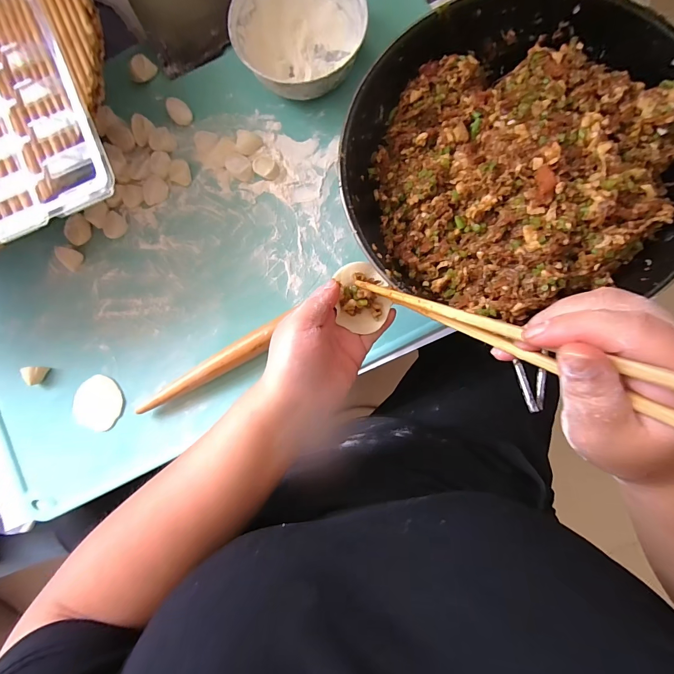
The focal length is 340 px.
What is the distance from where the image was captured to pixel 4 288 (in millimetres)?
427

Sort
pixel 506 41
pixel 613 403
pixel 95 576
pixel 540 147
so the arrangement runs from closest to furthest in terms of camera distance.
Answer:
pixel 613 403
pixel 95 576
pixel 540 147
pixel 506 41

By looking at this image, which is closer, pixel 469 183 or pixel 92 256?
pixel 469 183

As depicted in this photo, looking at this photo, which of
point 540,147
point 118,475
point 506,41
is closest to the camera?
point 540,147

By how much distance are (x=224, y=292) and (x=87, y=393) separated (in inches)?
7.86

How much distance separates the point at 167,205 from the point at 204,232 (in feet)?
0.20

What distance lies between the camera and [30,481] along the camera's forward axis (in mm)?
406

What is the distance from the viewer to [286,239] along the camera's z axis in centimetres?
40.3

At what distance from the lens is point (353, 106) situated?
12.59 inches

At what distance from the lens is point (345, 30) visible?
403mm

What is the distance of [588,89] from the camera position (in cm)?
30.5

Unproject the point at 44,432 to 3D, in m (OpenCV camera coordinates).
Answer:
(-0.348, 0.114, 0.408)

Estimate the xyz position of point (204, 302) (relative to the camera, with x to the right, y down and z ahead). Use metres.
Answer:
(-0.157, -0.041, 0.407)

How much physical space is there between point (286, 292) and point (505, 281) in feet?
0.75

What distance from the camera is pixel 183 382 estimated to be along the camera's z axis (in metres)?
0.38

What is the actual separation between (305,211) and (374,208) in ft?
0.29

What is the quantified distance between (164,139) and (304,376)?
0.36 metres

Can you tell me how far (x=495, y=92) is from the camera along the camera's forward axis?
32.9 centimetres

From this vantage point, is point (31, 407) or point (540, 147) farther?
point (31, 407)

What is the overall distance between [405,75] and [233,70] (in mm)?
220

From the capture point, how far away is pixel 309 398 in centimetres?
25.1

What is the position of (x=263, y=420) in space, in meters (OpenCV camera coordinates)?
(-0.052, 0.059, 0.243)

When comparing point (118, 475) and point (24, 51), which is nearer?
point (24, 51)
